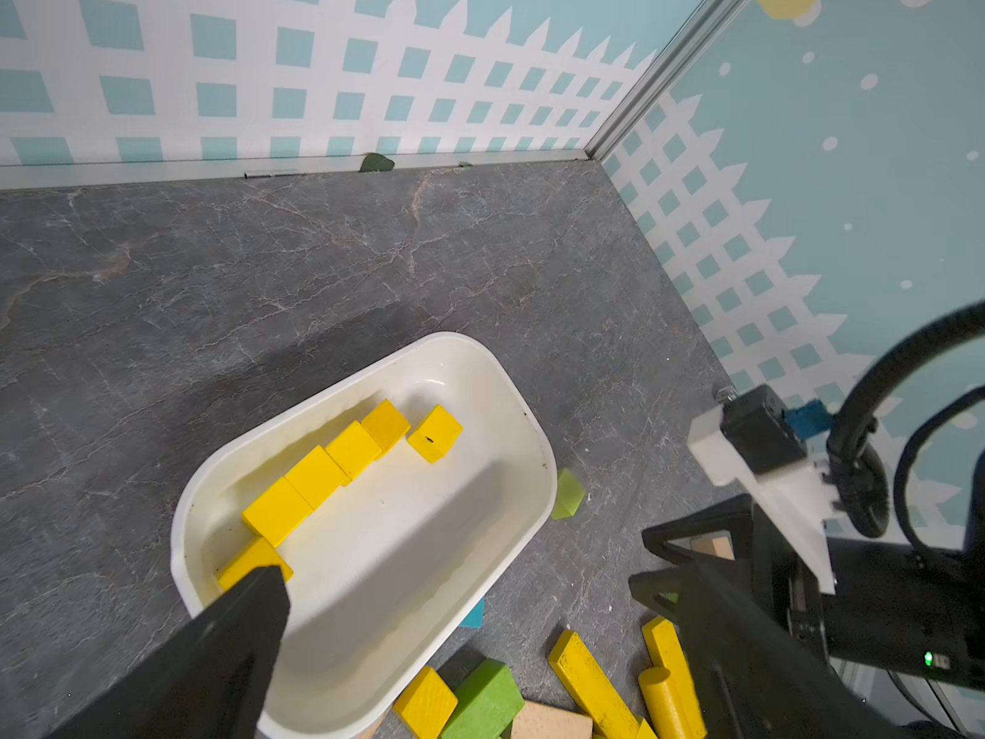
Projected onto the approach axis, the distance from the fingertips to the white tray seen at [406, 547] comes to 6 inches.
The side of the gripper that the yellow block seen at [578, 670] is on is the right.
The approach-axis offset between the TCP and the yellow block seen at [578, 670] is 5 inches.
In the gripper's frame, the yellow block seen at [578, 670] sits relative to its pointing line, up or down, at 11 inches down.
The sideways correction needed to align the end effector with the white tray seen at [406, 547] is 2 inches to the left.
